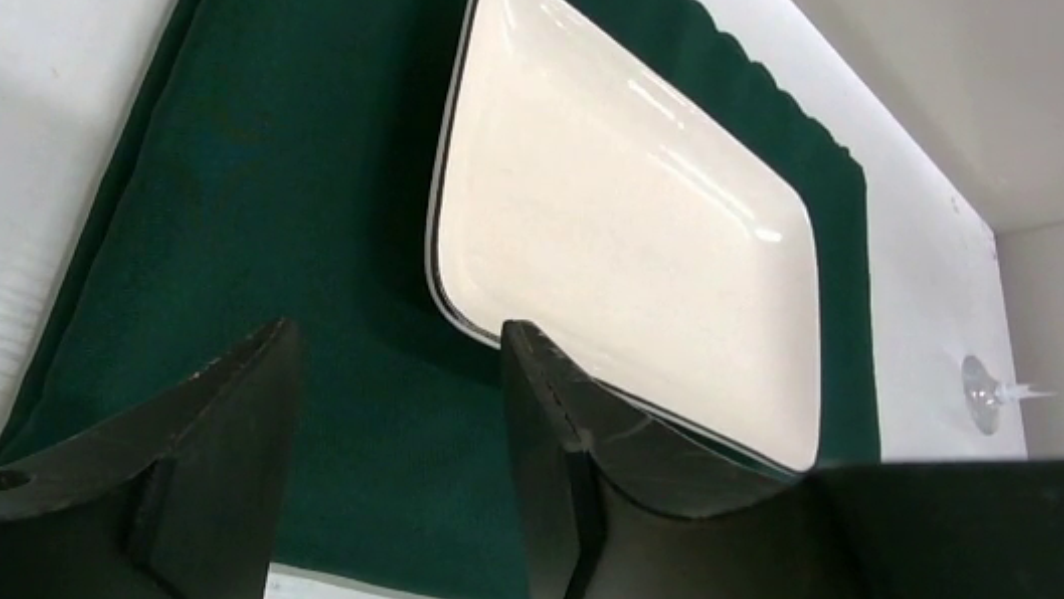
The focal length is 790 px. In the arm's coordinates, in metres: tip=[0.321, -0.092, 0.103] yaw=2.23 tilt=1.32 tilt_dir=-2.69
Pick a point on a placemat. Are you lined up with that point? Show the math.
Placemat: at (264, 195)
Where the gripper would land if it went straight down: (209, 405)
Gap right in the picture ≈ 0.009 m
Gap up in the picture ≈ 0.065 m
Picture right, in the arm's axes = (cos(yaw), sin(yaw)) = (cos(2.23), sin(2.23)) = (-0.612, 0.790)
Picture up, in the arm's axes = (-sin(yaw), cos(yaw)) = (-0.790, -0.612)
Move = gap right · picture right + gap up · picture up = 0.009 · (-0.612, 0.790) + 0.065 · (-0.790, -0.612) = (-0.057, -0.033) m
New position = tip + move = (0.321, -0.092) + (-0.057, -0.033) = (0.264, -0.125) m
Distance to move = √((-0.057)² + (-0.033)²) = 0.066 m
Lined up (within 0.02 m)? 0.066 ≥ 0.02, so no
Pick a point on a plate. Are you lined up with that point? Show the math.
Plate: at (600, 216)
Where the gripper would land if it went straight down: (209, 405)
Gap right in the picture ≈ 0.162 m
Gap up in the picture ≈ 0.096 m
Picture right, in the arm's axes = (cos(yaw), sin(yaw)) = (cos(2.23), sin(2.23)) = (-0.612, 0.790)
Picture up, in the arm's axes = (-sin(yaw), cos(yaw)) = (-0.790, -0.612)
Move = gap right · picture right + gap up · picture up = 0.162 · (-0.612, 0.790) + 0.096 · (-0.790, -0.612) = (-0.175, 0.069) m
New position = tip + move = (0.321, -0.092) + (-0.175, 0.069) = (0.146, -0.023) m
Distance to move = √((-0.175)² + 0.069²) = 0.188 m
Lined up (within 0.02 m)? 0.188 ≥ 0.02, so no
